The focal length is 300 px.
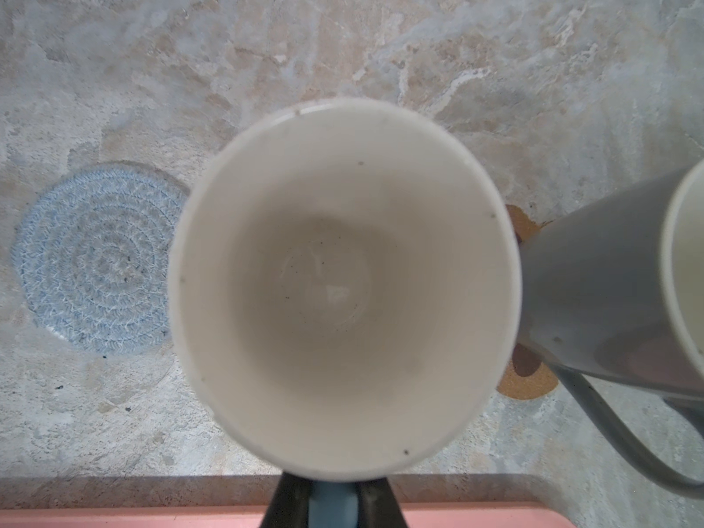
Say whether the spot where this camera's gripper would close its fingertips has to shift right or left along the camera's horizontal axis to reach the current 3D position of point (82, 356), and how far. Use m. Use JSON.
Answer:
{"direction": "left", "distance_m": 0.152}

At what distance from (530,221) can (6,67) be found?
13.97 inches

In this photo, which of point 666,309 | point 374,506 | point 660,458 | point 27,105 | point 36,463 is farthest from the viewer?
point 660,458

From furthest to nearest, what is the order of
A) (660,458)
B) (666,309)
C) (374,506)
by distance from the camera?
(660,458) > (666,309) > (374,506)

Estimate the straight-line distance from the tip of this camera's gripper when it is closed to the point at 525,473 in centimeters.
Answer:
17.6

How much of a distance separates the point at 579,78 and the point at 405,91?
0.451 feet

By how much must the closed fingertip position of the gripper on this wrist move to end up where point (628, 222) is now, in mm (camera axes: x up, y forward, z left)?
(69, 21, -103)

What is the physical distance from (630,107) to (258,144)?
306 mm

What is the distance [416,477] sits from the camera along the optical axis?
0.184 metres

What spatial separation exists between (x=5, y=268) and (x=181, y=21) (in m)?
0.183

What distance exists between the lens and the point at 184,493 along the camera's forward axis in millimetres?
160

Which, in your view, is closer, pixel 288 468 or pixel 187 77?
pixel 288 468

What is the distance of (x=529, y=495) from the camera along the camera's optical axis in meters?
0.196

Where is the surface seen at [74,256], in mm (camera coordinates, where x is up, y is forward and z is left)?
(4, 165, 167)

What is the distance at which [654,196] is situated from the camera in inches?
4.31

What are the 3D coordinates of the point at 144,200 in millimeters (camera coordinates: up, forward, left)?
(37, 180, 133)

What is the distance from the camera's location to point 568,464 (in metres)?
0.204

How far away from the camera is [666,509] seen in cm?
21.2

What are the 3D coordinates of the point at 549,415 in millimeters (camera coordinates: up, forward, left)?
(-96, 206, -132)

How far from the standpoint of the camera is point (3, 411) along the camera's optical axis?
0.489ft

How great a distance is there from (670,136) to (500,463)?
0.865 feet

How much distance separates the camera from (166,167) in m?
0.186

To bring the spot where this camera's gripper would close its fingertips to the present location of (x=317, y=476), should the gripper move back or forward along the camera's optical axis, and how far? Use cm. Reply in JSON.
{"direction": "back", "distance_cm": 2.8}

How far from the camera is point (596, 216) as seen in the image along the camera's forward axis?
0.128 metres

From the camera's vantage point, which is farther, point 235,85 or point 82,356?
point 235,85

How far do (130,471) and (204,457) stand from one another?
0.139 feet

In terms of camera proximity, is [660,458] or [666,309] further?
[660,458]
